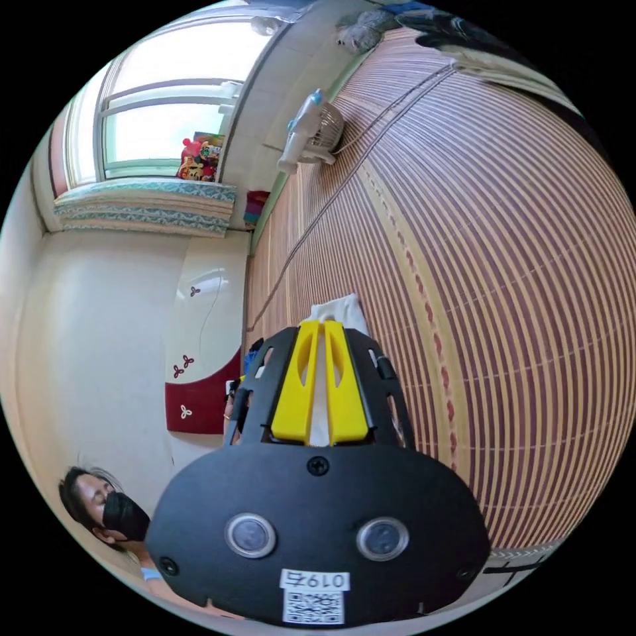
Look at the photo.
Using depth, how far is the point at (430, 274) from the point at (201, 354)?
Answer: Around 1.672m.
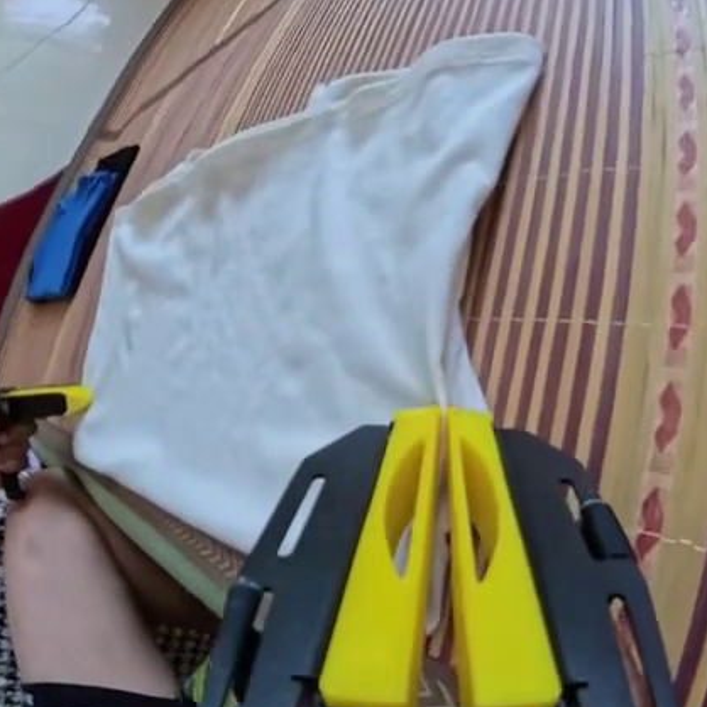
Using depth, how far is the point at (295, 48) from the point at (552, 279)?
Answer: Around 0.533m.
